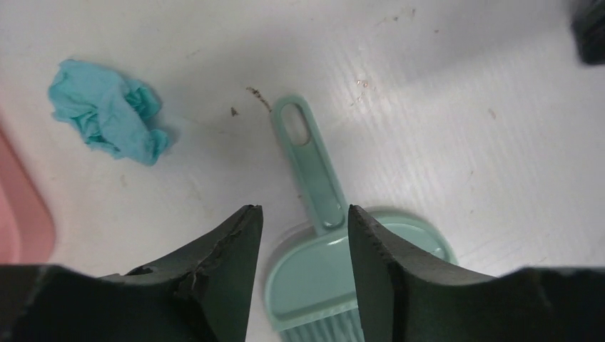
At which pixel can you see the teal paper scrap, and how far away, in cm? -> <107, 110>, 14.9 cm
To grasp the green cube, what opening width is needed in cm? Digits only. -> Can't see any green cube.
